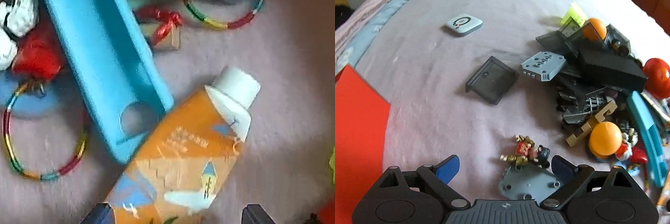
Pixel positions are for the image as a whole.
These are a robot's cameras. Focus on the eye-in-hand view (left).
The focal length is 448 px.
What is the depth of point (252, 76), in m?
0.194
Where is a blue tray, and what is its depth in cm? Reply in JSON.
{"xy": [90, 26], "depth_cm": 20.0}
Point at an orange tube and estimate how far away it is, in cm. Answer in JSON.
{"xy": [180, 164], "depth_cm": 16.8}
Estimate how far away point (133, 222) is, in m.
0.166
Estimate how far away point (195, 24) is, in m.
0.204
